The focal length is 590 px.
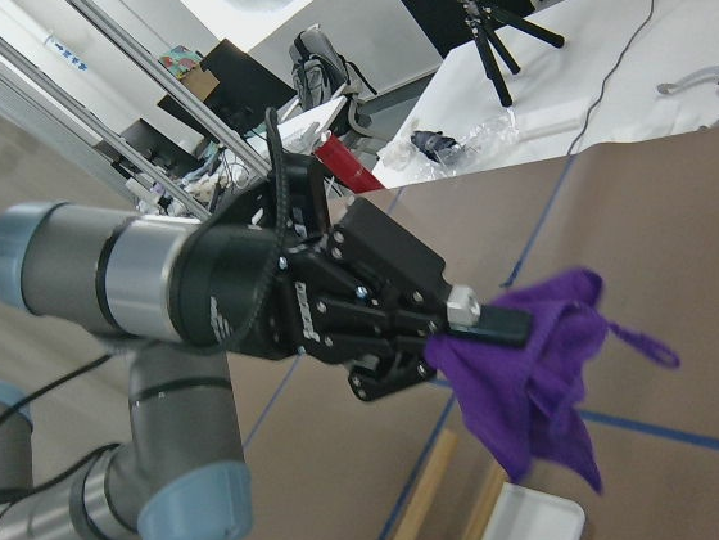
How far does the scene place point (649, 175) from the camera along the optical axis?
74.9cm

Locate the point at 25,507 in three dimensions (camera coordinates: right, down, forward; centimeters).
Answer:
(-23.0, 16.3, 40.4)

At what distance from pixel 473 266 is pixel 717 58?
1.733 feet

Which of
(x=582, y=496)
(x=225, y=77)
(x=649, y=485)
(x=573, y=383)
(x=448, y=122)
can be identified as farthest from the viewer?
(x=225, y=77)

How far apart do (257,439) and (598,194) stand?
663 millimetres

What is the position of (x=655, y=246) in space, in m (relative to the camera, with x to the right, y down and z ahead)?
(0.335, -0.027, 0.675)

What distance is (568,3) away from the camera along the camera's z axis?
1.445 meters

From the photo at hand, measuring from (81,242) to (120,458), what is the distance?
5.65 inches

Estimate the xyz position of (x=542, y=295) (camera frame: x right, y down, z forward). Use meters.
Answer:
(0.090, 0.012, 0.294)

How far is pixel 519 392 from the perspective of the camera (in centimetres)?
26.9

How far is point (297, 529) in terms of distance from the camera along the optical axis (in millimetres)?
799

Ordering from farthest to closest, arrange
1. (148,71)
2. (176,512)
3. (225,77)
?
(225,77) → (148,71) → (176,512)

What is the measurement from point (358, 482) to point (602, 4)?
3.819 ft

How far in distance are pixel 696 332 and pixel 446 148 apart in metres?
0.813

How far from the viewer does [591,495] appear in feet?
1.796

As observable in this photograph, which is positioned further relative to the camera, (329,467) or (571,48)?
(571,48)

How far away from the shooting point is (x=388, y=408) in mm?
824

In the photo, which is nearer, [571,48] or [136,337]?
[136,337]

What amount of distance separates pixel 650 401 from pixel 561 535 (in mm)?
151

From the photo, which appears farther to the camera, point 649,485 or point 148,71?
point 148,71

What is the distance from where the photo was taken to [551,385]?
26.9cm

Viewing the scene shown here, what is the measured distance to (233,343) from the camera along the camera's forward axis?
301 millimetres

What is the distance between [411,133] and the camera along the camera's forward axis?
1595 millimetres
